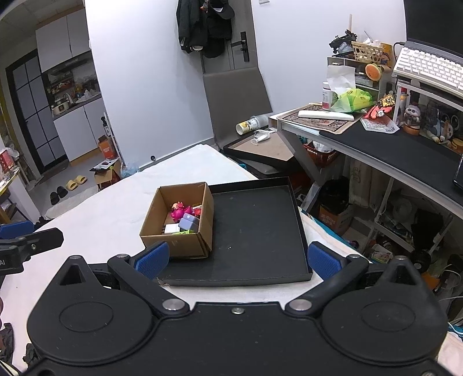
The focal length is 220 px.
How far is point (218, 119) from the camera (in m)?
1.066
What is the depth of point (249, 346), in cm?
4.1
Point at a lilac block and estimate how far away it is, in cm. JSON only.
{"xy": [189, 223], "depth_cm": 54.2}
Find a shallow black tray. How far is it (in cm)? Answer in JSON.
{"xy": [260, 231], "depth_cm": 54.9}
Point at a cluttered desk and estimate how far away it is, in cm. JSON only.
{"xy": [391, 145], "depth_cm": 40.7}
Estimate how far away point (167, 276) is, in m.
0.467
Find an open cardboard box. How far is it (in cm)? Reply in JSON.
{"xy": [176, 240], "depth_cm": 46.0}
